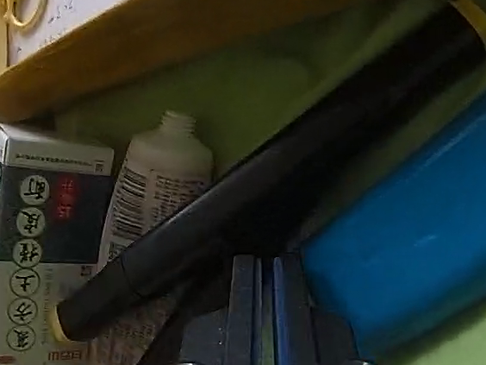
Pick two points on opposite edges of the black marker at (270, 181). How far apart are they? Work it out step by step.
Real span ≈ 1.9 cm
Opposite edges: (250, 155), (299, 219)
Apparent span = √((299 − 250)² + (219 − 155)²) = 81 px
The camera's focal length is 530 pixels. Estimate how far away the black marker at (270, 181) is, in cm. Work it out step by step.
Depth = focal length × real span ÷ apparent span = 530 × 1.9 ÷ 81 = 12.4 cm
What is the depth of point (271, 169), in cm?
12.3
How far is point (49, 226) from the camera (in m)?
0.15
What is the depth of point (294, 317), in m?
0.09
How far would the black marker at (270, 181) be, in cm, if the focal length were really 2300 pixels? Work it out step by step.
Depth = focal length × real span ÷ apparent span = 2300 × 1.9 ÷ 81 = 54.0 cm
